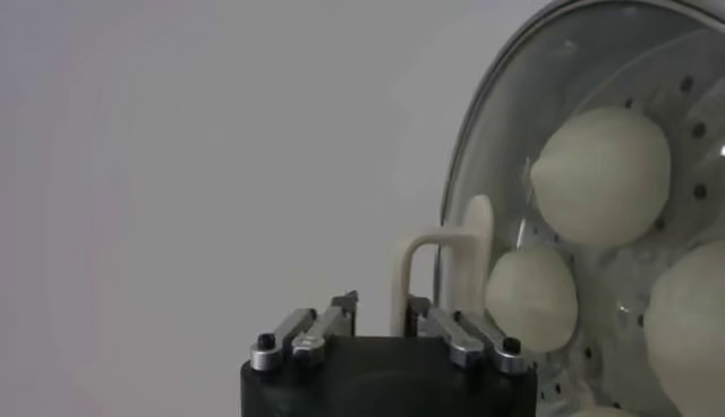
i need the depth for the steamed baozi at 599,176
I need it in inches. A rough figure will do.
Around 7 in

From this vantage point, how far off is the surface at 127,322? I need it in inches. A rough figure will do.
Around 19 in

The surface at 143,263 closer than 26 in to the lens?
Yes

